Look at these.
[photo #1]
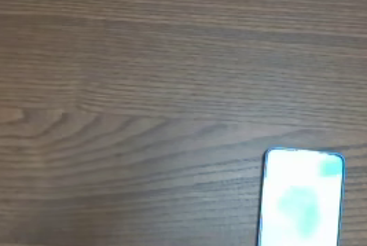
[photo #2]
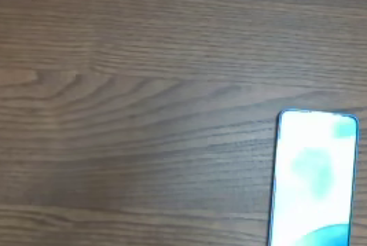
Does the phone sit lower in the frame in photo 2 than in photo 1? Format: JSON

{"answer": "no"}

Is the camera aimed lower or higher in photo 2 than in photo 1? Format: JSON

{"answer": "lower"}

